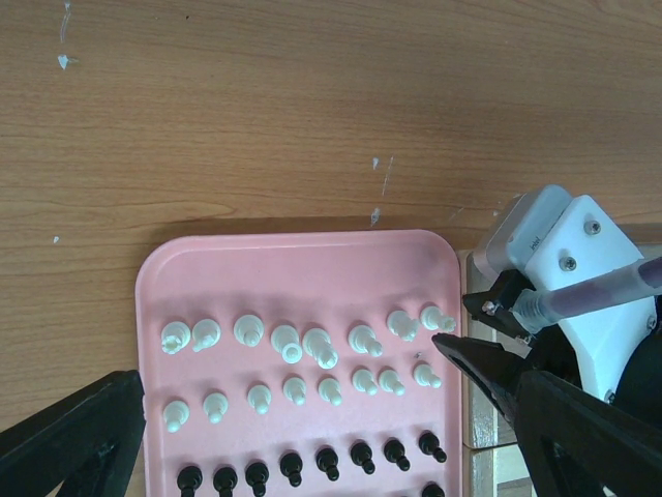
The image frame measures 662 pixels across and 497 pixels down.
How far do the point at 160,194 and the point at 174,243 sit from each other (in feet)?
0.114

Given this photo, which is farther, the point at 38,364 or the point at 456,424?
the point at 456,424

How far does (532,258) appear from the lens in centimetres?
14.8

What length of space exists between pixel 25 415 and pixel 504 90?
40.0 cm

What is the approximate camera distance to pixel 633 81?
1.131 feet

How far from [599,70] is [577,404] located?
36.8 centimetres

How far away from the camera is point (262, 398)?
266 mm

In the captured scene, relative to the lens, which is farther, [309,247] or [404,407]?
[404,407]

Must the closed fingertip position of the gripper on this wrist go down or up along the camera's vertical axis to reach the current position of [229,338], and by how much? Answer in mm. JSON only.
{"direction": "down", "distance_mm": 24}

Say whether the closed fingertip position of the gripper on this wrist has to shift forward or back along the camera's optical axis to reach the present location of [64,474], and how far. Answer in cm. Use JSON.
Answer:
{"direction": "back", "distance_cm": 2.7}

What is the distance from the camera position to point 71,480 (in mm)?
78

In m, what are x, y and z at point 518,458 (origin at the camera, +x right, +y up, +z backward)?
(0.144, -0.156, -0.301)

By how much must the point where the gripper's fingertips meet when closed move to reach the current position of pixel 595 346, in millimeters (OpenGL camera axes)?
(101, -2, -56)

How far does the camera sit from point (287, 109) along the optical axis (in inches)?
10.83

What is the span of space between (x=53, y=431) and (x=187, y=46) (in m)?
0.255

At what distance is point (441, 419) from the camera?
30.8 centimetres

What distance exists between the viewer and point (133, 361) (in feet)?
0.844

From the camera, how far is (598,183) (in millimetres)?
340

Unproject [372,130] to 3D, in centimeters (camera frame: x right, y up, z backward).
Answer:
(3.3, 8.6, -29.0)

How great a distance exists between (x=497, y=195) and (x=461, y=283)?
7.9 cm

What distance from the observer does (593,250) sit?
15.2 centimetres

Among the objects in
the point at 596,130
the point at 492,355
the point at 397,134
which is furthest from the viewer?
the point at 596,130

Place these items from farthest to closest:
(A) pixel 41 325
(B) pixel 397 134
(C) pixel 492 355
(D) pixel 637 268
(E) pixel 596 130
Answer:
(E) pixel 596 130, (B) pixel 397 134, (A) pixel 41 325, (C) pixel 492 355, (D) pixel 637 268

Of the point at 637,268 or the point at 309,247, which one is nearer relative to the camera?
the point at 637,268

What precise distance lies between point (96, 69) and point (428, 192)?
23.5 centimetres

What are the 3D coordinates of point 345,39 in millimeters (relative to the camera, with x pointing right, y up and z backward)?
(13, 148, -283)

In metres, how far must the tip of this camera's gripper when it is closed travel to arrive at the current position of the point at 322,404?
0.204
